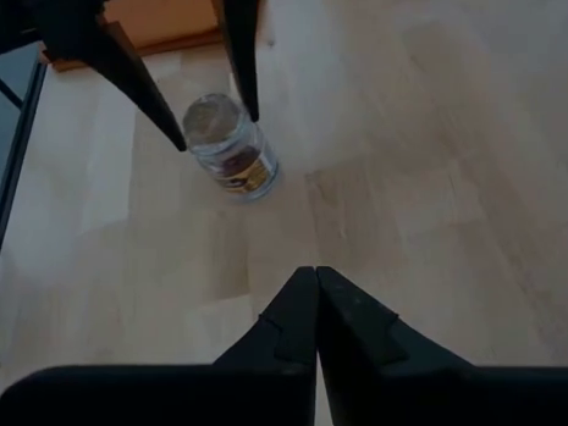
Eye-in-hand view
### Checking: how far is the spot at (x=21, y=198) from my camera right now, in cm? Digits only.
32.8

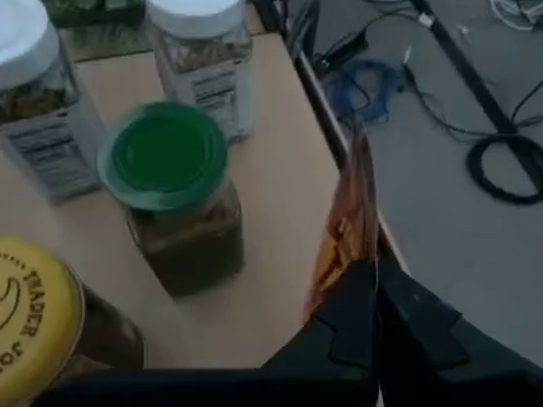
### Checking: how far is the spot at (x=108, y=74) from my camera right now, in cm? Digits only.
31.0

